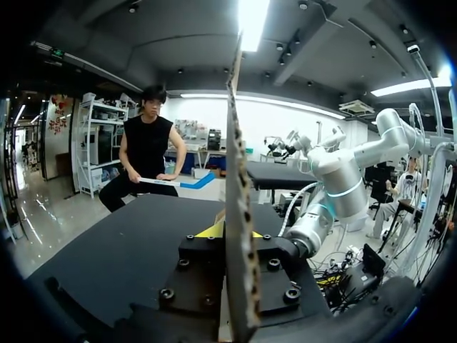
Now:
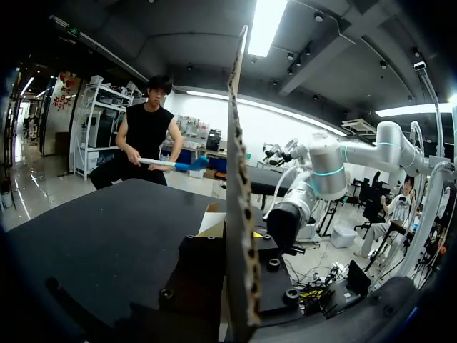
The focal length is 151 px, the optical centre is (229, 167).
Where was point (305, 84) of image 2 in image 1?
[298, 72]
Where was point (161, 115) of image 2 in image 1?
[160, 124]
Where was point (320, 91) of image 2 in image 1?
[314, 77]
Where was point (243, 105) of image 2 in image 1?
[239, 101]
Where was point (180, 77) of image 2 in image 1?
[172, 81]
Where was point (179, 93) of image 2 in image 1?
[173, 98]
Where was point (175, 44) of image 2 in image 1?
[162, 50]
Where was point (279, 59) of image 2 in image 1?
[269, 51]
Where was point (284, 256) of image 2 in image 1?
hidden
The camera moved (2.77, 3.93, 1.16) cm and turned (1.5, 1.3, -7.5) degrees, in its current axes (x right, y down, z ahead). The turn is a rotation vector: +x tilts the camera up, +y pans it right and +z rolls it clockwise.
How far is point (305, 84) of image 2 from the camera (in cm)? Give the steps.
In image 1: (298, 72)
Lens distortion: too large to triangulate
Depth: about 360.7 cm
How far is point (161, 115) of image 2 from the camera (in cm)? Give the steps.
In image 1: (160, 124)
Lens distortion: too large to triangulate
Depth: about 110.6 cm
